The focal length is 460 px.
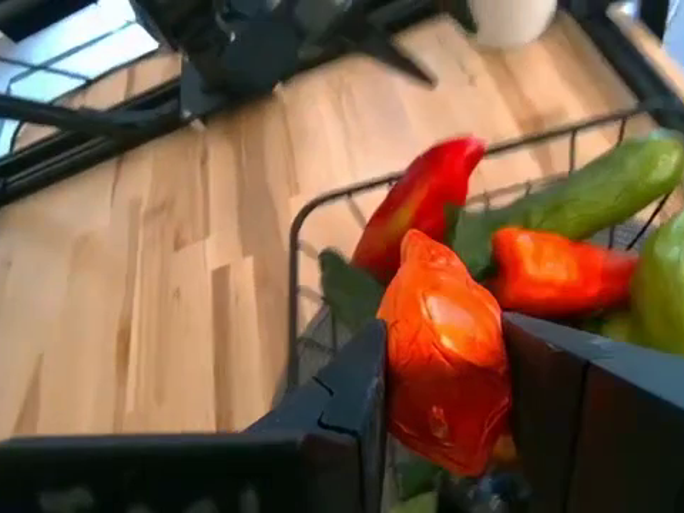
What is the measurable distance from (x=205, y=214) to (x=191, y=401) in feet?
0.63

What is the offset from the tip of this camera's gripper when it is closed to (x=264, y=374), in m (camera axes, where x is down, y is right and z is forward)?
(0.076, -0.084, 0.273)

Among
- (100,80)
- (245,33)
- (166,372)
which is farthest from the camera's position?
(100,80)

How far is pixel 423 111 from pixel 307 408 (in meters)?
0.43

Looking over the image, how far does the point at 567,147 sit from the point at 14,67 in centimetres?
88.8

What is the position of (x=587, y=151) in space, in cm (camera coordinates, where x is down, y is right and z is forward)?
(-8.7, 20.3, 36.0)

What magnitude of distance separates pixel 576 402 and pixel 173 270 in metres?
0.46

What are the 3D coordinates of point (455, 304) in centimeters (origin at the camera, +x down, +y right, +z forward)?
(1.0, 2.4, 9.6)

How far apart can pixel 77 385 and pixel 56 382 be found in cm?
2.8

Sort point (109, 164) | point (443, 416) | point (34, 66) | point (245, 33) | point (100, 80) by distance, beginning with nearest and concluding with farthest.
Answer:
point (443, 416), point (245, 33), point (109, 164), point (100, 80), point (34, 66)

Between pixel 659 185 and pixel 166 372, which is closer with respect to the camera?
pixel 659 185

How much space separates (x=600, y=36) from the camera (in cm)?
40.0

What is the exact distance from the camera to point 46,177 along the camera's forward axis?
62.3 centimetres

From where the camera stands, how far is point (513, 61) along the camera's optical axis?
1.428 ft

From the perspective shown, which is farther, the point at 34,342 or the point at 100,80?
the point at 100,80

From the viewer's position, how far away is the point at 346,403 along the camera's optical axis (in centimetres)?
6.4

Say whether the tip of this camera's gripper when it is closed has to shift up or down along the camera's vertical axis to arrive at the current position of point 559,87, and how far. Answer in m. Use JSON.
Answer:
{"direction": "up", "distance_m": 0.174}

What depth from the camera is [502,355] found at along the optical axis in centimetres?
8.0

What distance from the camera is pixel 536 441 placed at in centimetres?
6.8

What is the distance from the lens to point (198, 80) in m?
0.57

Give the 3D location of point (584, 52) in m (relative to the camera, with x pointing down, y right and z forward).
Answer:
(-0.192, 0.228, 0.408)

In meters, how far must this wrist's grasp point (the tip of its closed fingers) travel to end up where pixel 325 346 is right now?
0.27

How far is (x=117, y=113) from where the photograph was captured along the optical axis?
0.58m

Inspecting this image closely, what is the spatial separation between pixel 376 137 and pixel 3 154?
52.0 cm

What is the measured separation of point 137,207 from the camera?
1.784ft

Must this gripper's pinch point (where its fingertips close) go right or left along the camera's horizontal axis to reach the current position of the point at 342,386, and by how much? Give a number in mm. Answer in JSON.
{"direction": "left", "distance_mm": 23}

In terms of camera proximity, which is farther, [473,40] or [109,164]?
[109,164]
